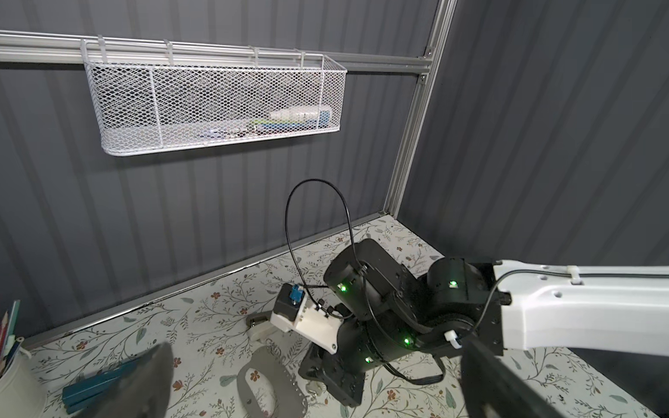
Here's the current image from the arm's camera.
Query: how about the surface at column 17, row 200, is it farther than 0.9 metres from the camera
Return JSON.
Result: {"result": false}
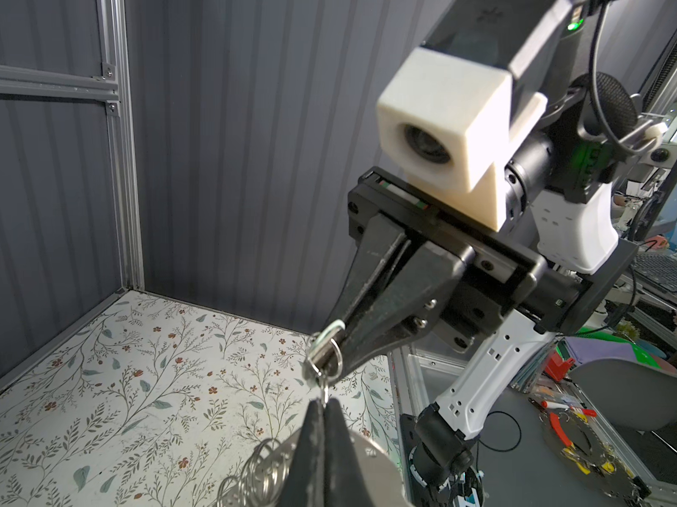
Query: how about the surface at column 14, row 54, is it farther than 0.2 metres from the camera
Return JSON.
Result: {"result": true}
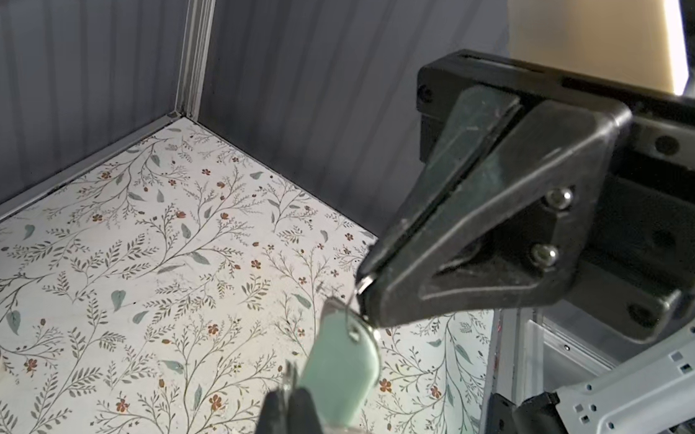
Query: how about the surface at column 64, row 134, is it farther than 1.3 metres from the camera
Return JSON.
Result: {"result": false}
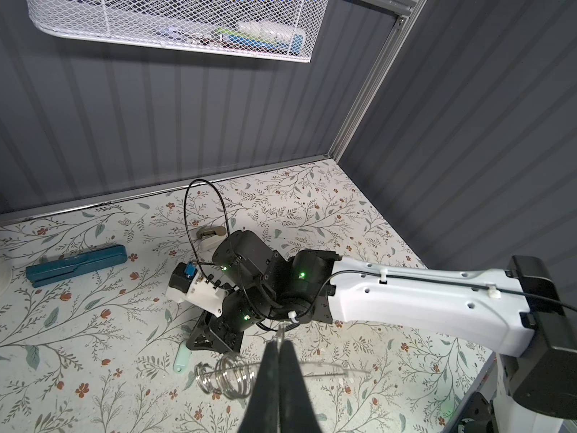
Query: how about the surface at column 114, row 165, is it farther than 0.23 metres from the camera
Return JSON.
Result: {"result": true}
